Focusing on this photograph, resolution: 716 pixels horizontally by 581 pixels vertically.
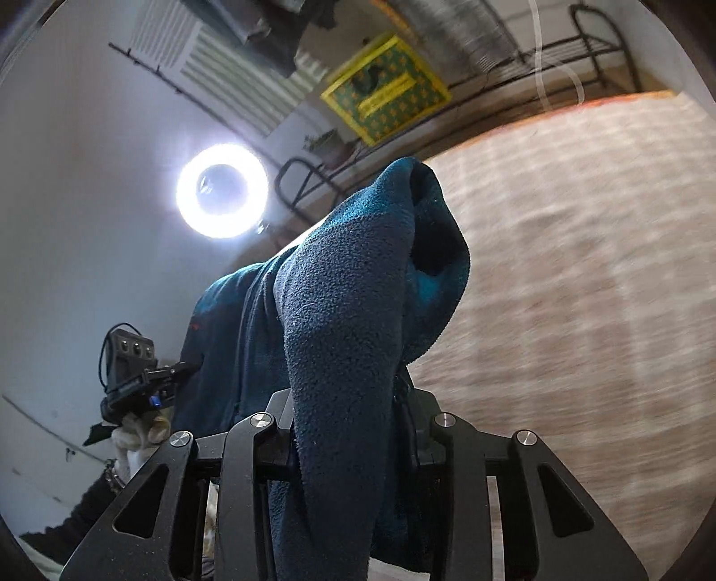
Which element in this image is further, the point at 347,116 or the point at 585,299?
the point at 347,116

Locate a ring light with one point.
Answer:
[223,190]

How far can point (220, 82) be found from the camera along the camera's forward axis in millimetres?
718

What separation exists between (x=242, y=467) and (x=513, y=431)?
168mm

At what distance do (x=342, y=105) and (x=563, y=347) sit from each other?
2.916ft

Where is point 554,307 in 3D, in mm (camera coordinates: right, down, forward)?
(151, 7, 165)

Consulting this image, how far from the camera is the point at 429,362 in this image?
0.732 ft

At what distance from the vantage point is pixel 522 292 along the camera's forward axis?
19.1 centimetres

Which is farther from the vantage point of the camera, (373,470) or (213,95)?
(213,95)

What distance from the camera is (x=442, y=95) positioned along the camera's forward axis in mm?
626

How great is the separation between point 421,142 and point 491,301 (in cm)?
109.0

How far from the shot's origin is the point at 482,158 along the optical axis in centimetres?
30.1

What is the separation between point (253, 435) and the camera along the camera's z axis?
76 mm

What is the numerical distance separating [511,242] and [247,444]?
0.25 m

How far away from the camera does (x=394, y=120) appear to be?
0.73 m

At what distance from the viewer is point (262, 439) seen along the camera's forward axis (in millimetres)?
79

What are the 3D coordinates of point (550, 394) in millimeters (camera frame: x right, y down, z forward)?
(132, 64, 140)

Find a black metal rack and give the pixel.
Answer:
(560,49)

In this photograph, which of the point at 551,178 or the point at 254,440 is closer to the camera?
the point at 254,440
